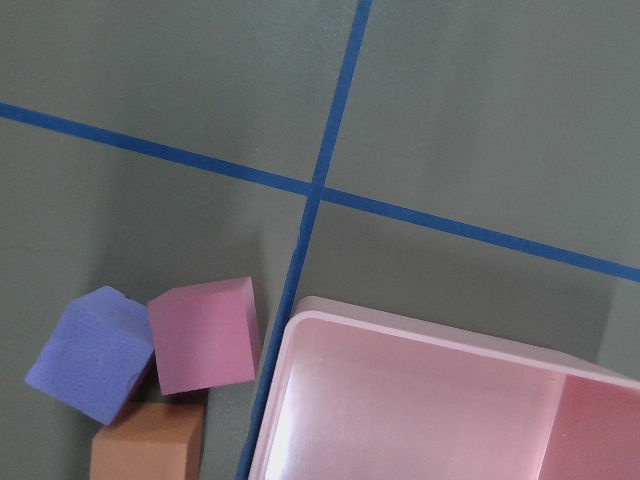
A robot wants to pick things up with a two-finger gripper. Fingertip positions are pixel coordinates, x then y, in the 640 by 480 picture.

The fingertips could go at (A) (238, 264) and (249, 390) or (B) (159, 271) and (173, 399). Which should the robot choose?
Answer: B

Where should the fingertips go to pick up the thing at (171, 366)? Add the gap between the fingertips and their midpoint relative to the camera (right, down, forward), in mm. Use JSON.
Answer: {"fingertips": [[160, 395], [161, 272]], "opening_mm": 85, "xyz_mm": [-109, 66, 316]}

